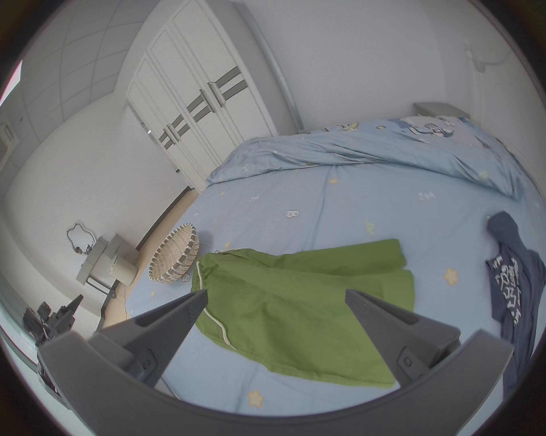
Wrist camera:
Q1. I'd like the distance from the camera to pixel [183, 198].
Options: 193.2 cm | 323.2 cm
A1. 323.2 cm

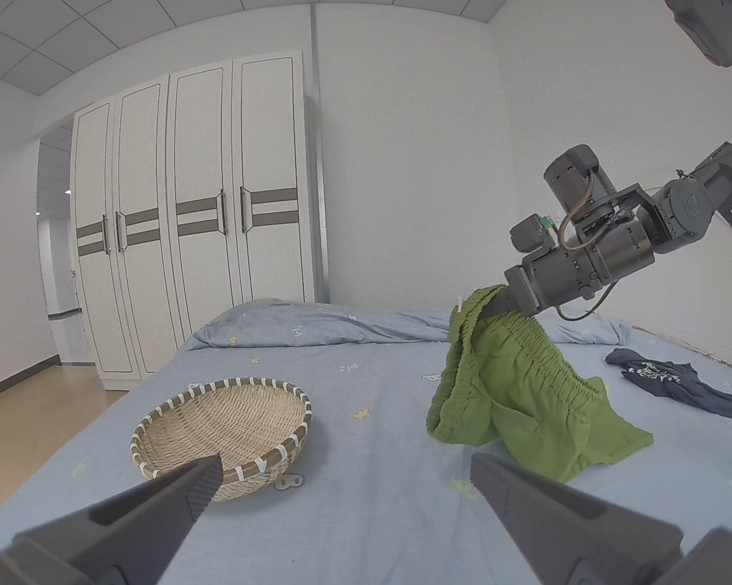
Q2. I'd like the distance from the camera to pixel [313, 518].
Options: 24.5 cm | 14.5 cm
A2. 24.5 cm

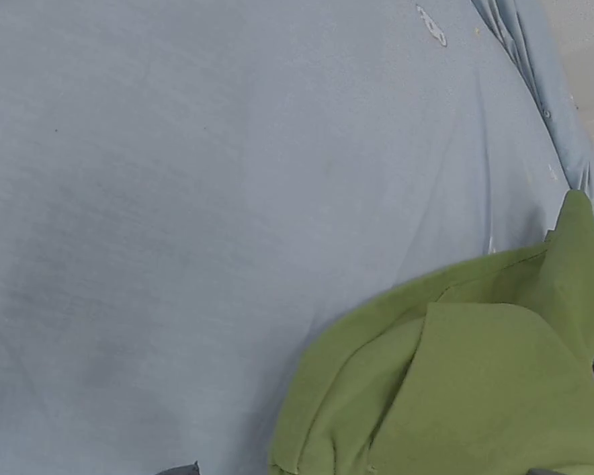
Q3. I'd like the distance from the camera to pixel [63, 81].
Options: 42.1 cm | 20.8 cm | 10.2 cm
A3. 10.2 cm

